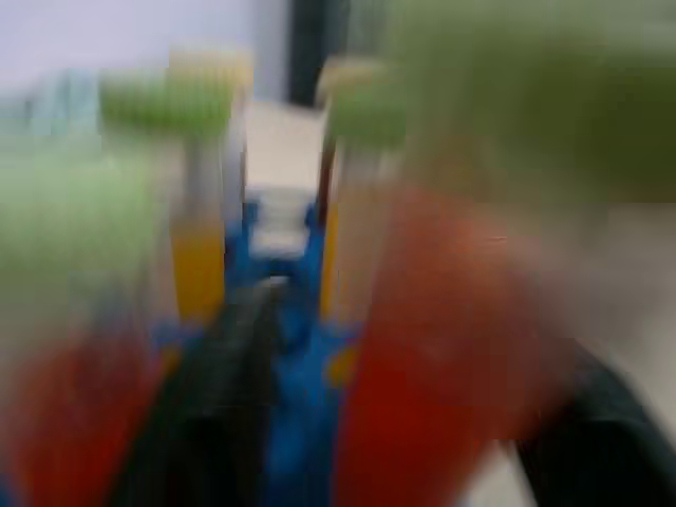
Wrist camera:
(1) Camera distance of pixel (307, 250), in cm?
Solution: approx. 18.9 cm
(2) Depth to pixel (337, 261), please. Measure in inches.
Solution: approx. 5.6 in
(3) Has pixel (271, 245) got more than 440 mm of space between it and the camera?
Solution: no
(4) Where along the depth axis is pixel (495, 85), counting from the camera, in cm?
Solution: approx. 6.1 cm
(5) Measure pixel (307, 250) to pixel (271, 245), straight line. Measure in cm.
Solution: approx. 1.7 cm
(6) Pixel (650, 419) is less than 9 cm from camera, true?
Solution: yes
